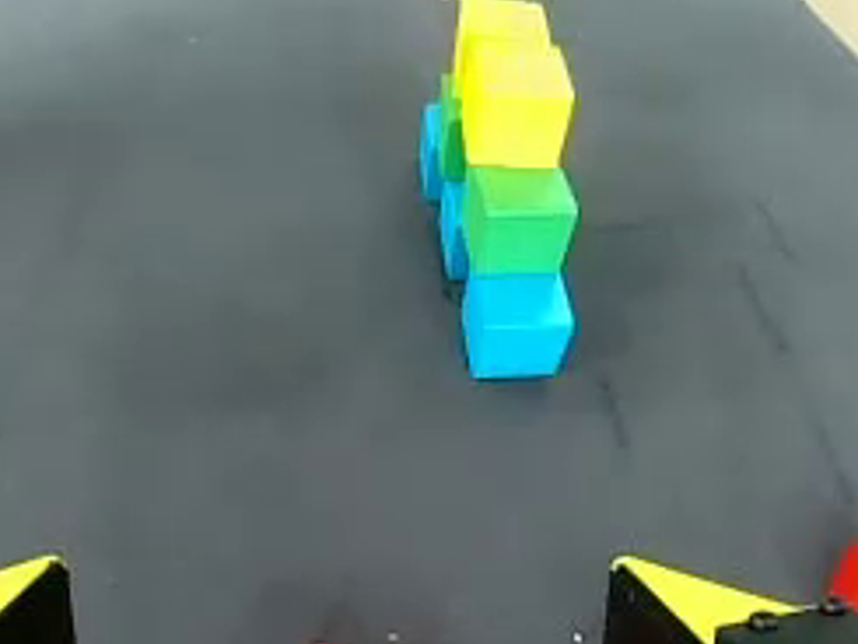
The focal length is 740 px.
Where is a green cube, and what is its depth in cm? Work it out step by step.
Position in the image: (520, 211)
Endpoints: (520, 169), (520, 274)
Size in the image = 274 - 169 = 105 px
Real size ≈ 3.4 cm
Depth = focal length × real size / size in the image = 740 × 3.4 / 105 = 24.0 cm
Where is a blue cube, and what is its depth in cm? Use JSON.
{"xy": [520, 320], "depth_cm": 23.5}
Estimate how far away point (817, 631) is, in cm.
6.9
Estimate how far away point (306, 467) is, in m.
0.233
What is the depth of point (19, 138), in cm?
33.9
